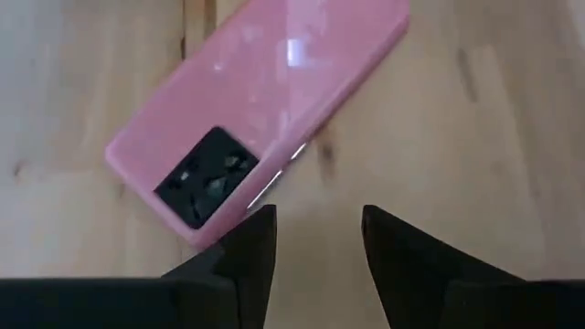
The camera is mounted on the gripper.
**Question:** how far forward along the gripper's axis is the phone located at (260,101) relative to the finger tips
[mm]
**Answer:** Roughly 46 mm ahead of the tips.

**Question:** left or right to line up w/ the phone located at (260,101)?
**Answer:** My answer: left.

